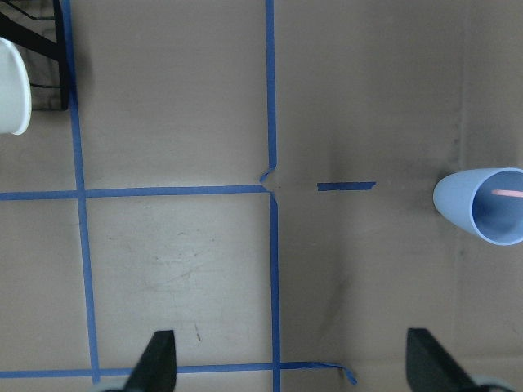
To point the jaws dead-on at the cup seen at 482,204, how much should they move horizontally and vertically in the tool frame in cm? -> The lateral and vertical move bringing the gripper in line with the cup seen at 482,204 is 25.7 centimeters right and 1.6 centimeters up.
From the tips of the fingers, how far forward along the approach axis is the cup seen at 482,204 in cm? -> The forward distance from the fingertips along the approach axis to the cup seen at 482,204 is 30.7 centimeters.
